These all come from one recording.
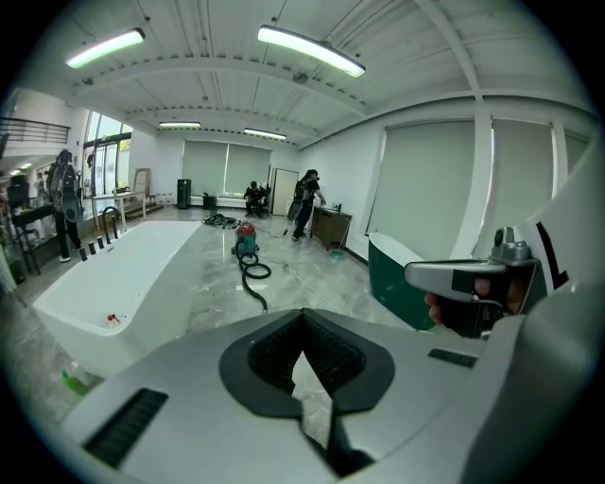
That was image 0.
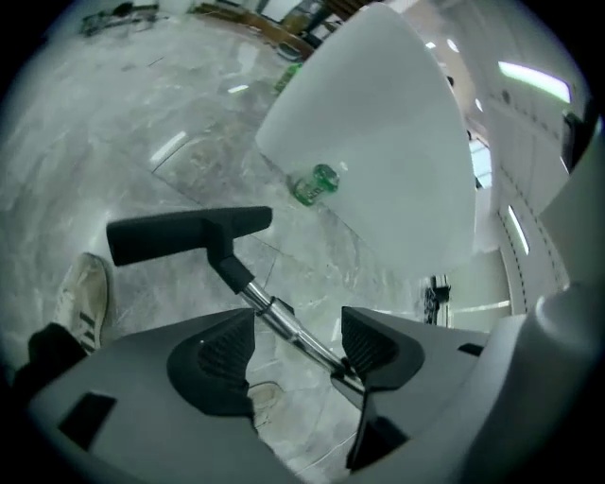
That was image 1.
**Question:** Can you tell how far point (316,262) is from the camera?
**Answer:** approximately 1.7 ft

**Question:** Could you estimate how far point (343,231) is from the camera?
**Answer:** approximately 2.2 ft

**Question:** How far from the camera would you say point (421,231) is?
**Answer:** approximately 1.9 ft

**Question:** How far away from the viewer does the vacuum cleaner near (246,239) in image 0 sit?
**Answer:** approximately 6.9 ft

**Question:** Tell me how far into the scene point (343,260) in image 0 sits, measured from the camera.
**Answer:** approximately 8.6 ft

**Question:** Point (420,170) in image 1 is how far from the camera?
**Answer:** approximately 1.2 ft

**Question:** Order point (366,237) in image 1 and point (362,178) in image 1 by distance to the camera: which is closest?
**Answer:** point (362,178) in image 1

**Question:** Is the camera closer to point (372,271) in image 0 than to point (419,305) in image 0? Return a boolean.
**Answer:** false

